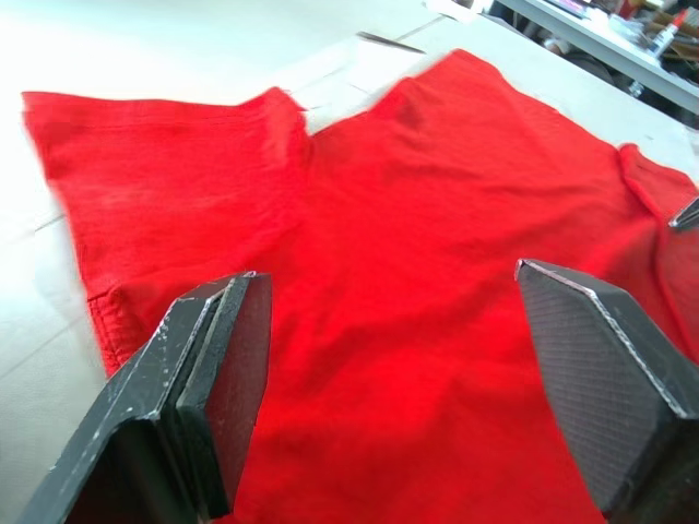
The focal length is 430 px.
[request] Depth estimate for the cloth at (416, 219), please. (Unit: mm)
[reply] The cloth at (416, 219) appears at a camera distance of 236 mm.
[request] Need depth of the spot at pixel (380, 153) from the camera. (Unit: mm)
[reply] The depth of the spot at pixel (380, 153) is 264 mm.
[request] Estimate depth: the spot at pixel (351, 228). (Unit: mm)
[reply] The z-distance from the camera to the spot at pixel (351, 228) is 211 mm.
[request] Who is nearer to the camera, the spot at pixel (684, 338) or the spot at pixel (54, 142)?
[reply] Weighing the spot at pixel (684, 338) against the spot at pixel (54, 142) for camera distance, the nearer is the spot at pixel (54, 142).
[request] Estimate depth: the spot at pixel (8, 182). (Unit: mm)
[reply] Looking through the camera, the spot at pixel (8, 182) is about 166 mm away.
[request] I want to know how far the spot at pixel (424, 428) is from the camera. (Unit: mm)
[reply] The distance from the camera to the spot at pixel (424, 428) is 148 mm.
